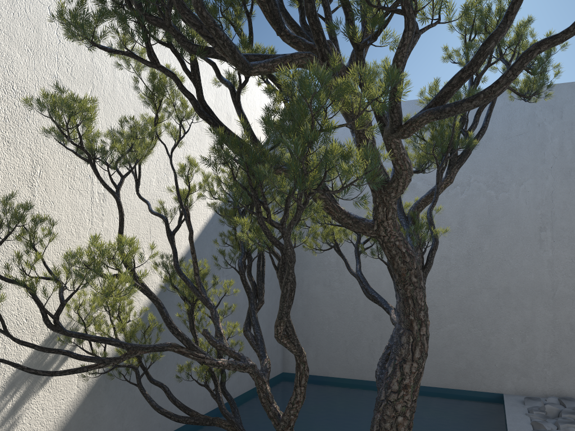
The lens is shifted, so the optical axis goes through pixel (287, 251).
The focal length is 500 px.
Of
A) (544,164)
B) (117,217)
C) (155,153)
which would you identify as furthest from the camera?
(544,164)

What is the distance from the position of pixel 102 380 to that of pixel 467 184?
3.53m

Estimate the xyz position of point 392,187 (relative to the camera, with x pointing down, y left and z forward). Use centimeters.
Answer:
(-23, -39, 182)

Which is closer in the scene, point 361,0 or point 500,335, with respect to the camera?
point 361,0

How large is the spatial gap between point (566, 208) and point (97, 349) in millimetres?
3915

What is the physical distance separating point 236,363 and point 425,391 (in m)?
3.14

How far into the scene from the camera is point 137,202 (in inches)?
121

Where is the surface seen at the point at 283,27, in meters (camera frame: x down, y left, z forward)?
(-0.79, 0.01, 1.74)

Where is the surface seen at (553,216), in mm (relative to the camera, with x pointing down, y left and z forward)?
(-303, -2330, 4343)

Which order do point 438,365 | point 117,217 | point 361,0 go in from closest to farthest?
point 361,0 < point 117,217 < point 438,365

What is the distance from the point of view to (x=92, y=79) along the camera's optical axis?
2.73 metres

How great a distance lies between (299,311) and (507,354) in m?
2.02

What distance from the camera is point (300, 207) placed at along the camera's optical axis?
1393 millimetres

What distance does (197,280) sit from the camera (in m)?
2.28

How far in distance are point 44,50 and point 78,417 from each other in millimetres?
1880

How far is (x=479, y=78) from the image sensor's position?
89.0 inches

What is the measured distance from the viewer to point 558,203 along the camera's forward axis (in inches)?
171

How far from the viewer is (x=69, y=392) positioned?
8.46 ft

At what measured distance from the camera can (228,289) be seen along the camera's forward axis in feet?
9.55

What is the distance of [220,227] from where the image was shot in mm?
4036

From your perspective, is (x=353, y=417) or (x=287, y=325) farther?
(x=353, y=417)

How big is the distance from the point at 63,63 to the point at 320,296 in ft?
10.8

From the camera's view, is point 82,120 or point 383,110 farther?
point 82,120
